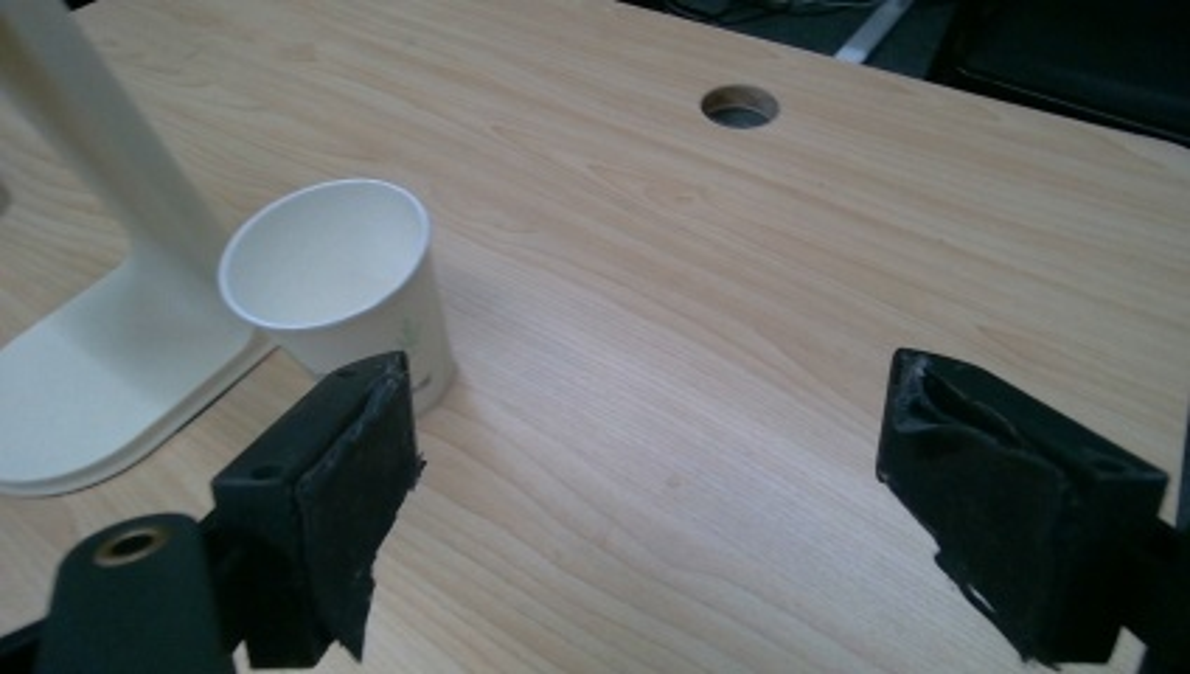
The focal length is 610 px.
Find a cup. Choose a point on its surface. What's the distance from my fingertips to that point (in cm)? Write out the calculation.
Where the fingertips would meet: pixel (642, 372), depth ≈ 11.2 cm
Cup: pixel (324, 265), depth ≈ 24.2 cm
Forward = object depth − fingertip depth = 24.2 − 11.2 = 13.0 cm
Right of the fingertips ≈ -11.6 cm
Down from the fingertips ≈ -3.5 cm
Straight-line distance = √(forward² + right² + down²) = √(13.0² + (-11.6)² + (-3.5)²) = 17.8 cm
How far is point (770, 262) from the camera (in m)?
0.307
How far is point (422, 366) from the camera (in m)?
0.240
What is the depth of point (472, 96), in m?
0.410
